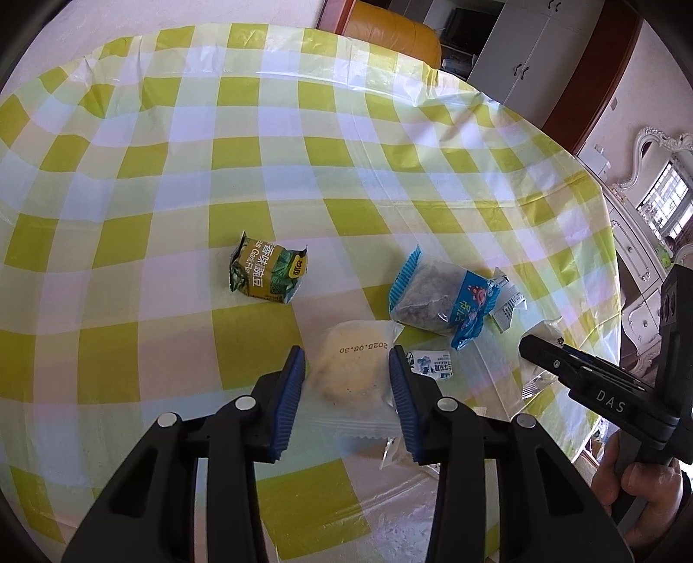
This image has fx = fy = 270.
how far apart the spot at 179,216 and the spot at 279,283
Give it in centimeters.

12.6 centimeters

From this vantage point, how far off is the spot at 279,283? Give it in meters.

0.168 meters

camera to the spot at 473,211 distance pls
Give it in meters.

0.333 meters

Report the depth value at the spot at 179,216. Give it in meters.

0.198 meters

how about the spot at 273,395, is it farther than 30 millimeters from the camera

yes

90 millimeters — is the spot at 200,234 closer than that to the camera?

no

